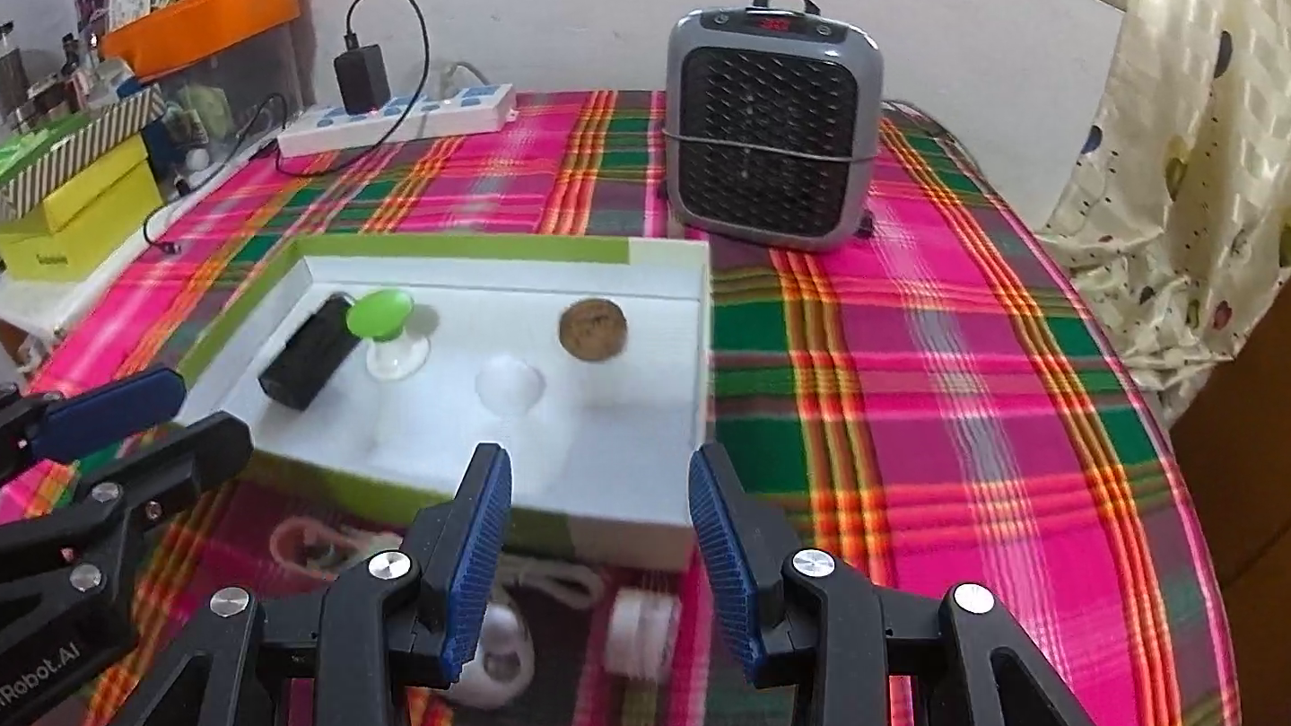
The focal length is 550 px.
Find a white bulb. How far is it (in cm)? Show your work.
Pixel: (508, 387)
Edge pixels: (479, 371), (536, 403)
Size in pixels = sqrt((536 - 479)**2 + (403 - 371)**2) = 65 px
True size ~ 2.7 cm
Distance = focal length * true size / size in pixels = 550 * 2.7 / 65 = 22.8 cm
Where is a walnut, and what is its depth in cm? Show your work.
Pixel: (593, 328)
Edge pixels: (558, 330), (628, 330)
Size in pixels = 628 - 558 = 70 px
True size ~ 3.0 cm
Distance = focal length * true size / size in pixels = 550 * 3.0 / 70 = 23.6 cm
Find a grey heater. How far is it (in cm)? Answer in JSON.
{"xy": [774, 130], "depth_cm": 25.8}
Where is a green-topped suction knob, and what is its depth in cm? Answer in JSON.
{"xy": [381, 315], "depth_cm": 23.6}
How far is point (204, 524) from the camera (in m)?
0.187
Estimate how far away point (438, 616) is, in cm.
7.1
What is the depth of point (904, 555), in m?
0.163
